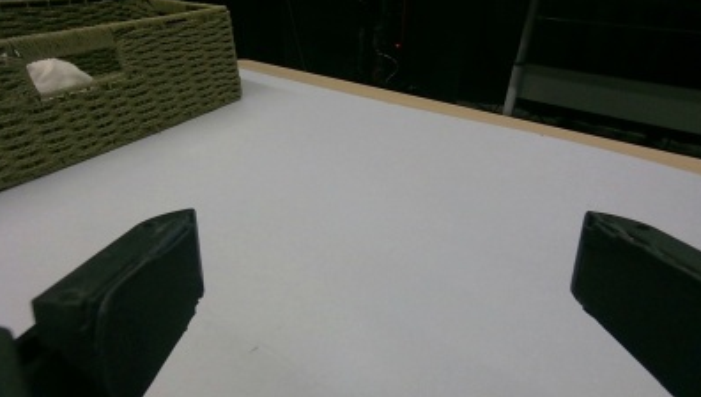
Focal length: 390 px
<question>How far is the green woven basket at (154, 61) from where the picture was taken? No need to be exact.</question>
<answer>Looks like 43 cm.</answer>
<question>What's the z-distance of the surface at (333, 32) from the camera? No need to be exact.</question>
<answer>Somewhere near 166 cm.</answer>
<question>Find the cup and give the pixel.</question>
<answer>This photo doesn't show any cup.</answer>
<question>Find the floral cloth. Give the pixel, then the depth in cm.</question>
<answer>I can't spot any floral cloth.</answer>
